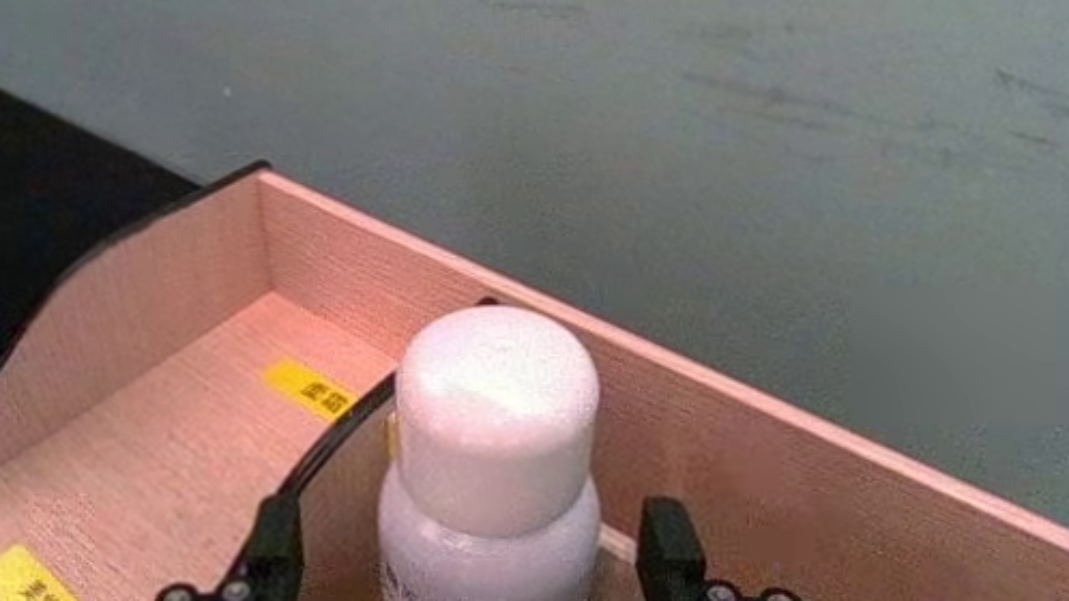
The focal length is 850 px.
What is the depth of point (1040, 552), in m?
0.182
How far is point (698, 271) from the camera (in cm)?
35.8
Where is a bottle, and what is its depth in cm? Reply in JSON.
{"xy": [488, 494], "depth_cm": 14.1}
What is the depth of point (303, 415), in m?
0.284
